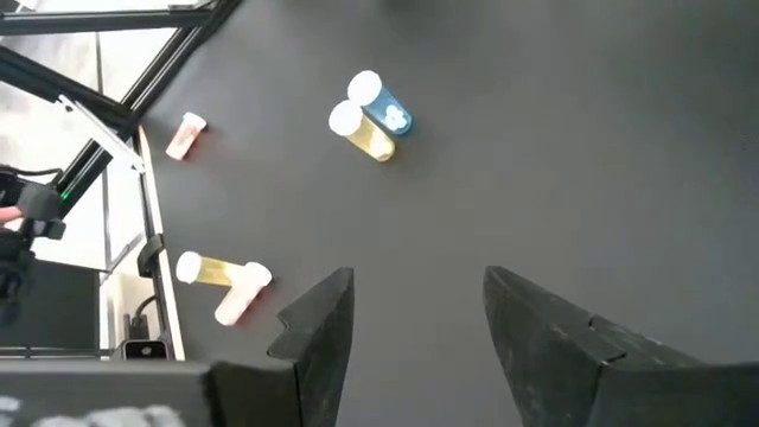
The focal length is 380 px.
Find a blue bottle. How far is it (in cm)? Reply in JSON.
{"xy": [370, 94], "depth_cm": 28.3}
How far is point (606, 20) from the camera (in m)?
0.269
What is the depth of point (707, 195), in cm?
21.1
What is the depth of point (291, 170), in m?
0.399
